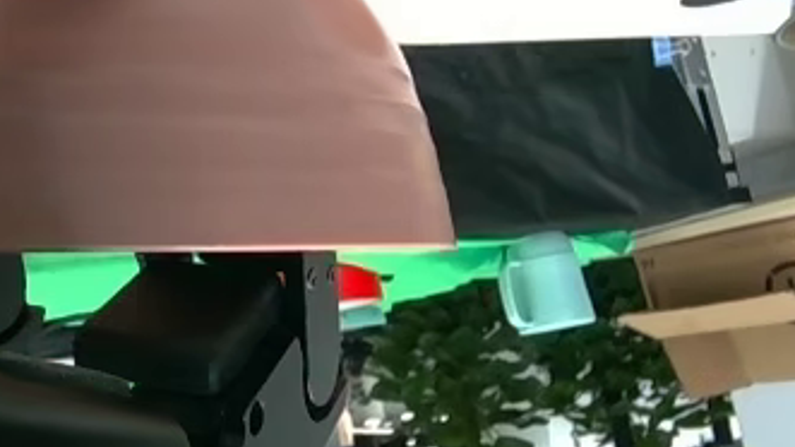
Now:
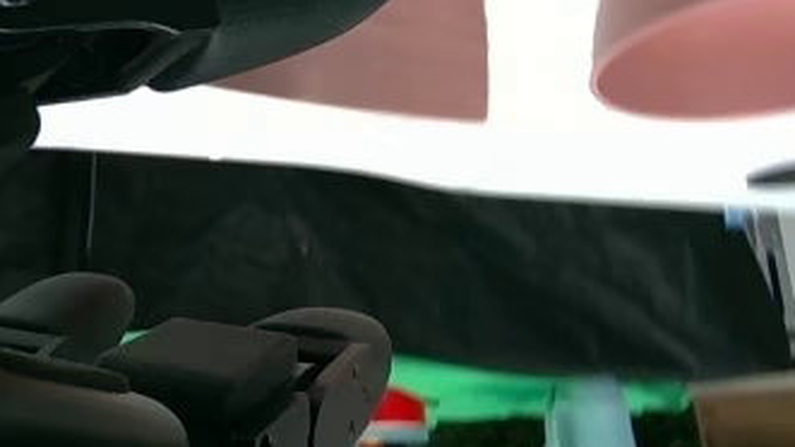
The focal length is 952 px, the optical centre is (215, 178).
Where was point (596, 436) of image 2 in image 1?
[550, 289]
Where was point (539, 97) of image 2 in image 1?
out of view
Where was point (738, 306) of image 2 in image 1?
[675, 143]
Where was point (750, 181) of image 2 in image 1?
[684, 3]
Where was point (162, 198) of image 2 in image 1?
hidden
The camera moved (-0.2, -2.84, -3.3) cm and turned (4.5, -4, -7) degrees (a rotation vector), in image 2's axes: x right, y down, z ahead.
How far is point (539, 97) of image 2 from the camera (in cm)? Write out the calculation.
In image 1: out of view, so can't triangulate
Estimated depth ≈ 49.6 cm
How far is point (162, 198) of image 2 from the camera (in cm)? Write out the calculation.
In image 1: hidden, so can't triangulate
Estimated depth ≈ 80.7 cm
